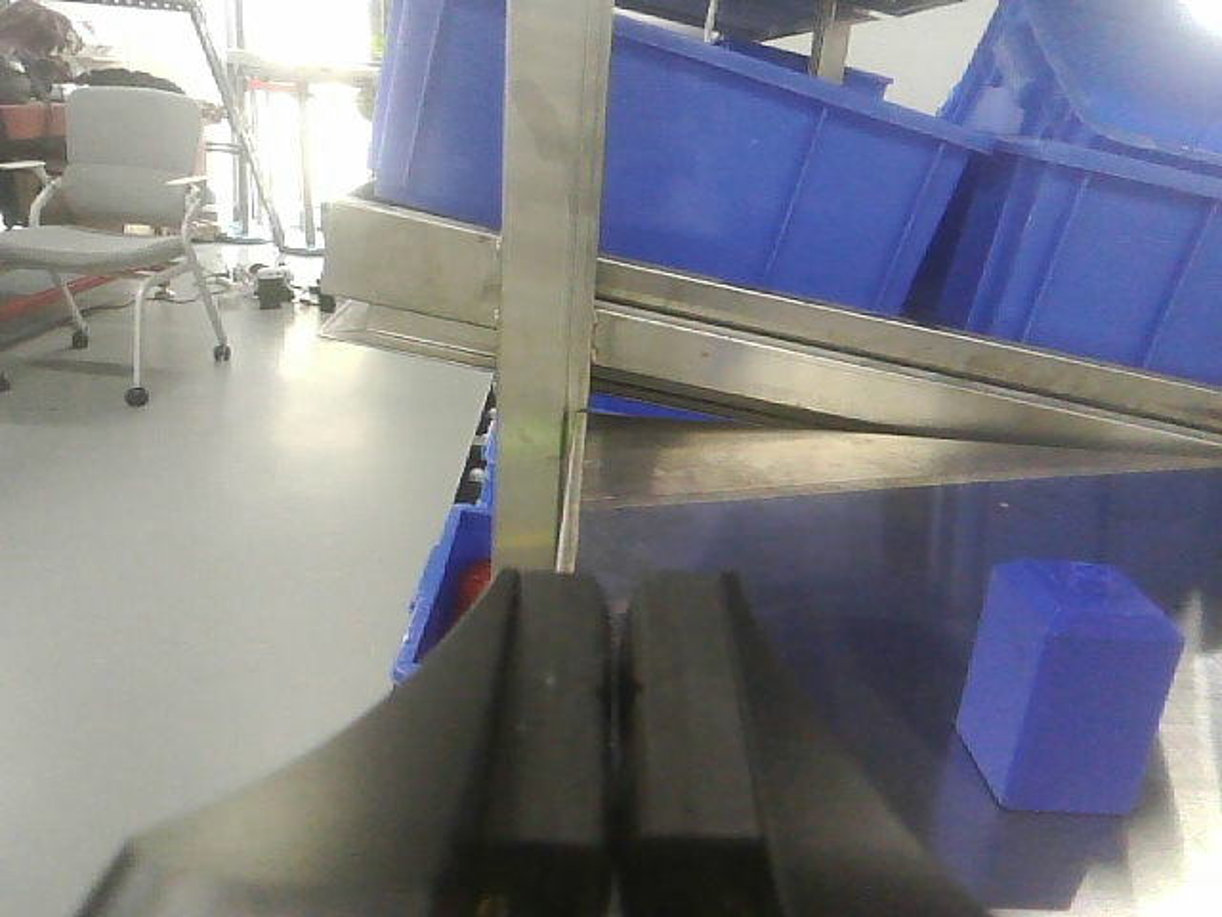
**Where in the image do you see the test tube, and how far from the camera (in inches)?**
not in frame

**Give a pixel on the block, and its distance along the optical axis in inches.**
x=1068, y=684, 12.0in

